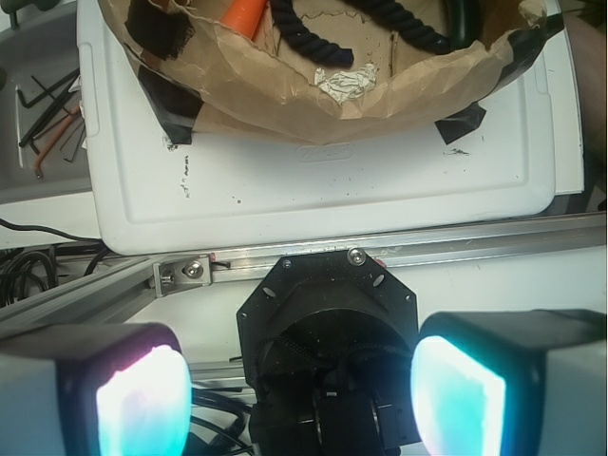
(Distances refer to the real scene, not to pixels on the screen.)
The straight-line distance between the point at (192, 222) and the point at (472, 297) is 261 millimeters.
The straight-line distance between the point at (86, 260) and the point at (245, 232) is 149 millimeters.
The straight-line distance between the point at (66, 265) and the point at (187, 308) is 122 millimeters.
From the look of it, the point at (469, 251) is 280 millimeters from the camera.
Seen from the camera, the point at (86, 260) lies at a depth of 278 millimeters.
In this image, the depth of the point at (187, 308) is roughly 272 millimeters.
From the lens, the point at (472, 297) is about 279 millimeters away.
